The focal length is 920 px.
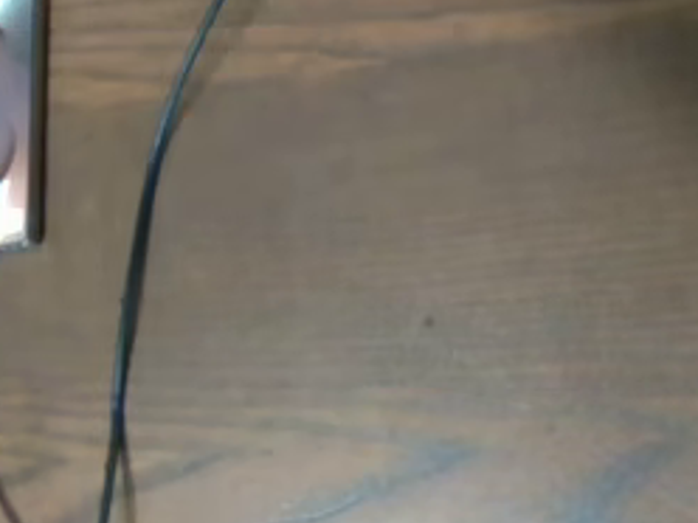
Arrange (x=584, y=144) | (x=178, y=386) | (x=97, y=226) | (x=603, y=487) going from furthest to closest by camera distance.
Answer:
(x=97, y=226) > (x=178, y=386) > (x=584, y=144) > (x=603, y=487)

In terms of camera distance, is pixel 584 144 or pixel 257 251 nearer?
pixel 584 144

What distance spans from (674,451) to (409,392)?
10.9 cm

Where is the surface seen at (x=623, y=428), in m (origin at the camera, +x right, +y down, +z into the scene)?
(0.110, 0.066, 0.372)

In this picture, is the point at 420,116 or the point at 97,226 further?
the point at 97,226

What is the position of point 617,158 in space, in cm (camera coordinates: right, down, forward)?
(11.6, -4.5, 39.3)

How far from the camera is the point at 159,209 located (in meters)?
0.455

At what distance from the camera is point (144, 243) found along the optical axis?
45.4cm

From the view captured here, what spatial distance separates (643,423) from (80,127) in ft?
1.020

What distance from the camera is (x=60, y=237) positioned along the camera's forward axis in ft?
1.539

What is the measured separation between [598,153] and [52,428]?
287 mm

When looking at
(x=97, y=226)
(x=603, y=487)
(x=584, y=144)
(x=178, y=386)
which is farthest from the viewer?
(x=97, y=226)

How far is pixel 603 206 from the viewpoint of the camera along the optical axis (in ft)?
1.281

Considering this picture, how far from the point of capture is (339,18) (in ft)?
1.463

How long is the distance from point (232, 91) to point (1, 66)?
0.138 meters

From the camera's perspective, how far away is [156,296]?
1.463 feet

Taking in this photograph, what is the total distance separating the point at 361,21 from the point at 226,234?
0.124 meters

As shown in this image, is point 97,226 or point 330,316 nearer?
point 330,316

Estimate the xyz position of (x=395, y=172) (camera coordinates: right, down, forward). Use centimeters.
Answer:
(2.2, -4.2, 42.2)

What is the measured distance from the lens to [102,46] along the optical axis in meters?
0.484

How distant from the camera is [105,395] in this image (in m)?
0.444

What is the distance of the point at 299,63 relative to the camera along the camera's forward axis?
447mm

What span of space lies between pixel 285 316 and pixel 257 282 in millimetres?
22
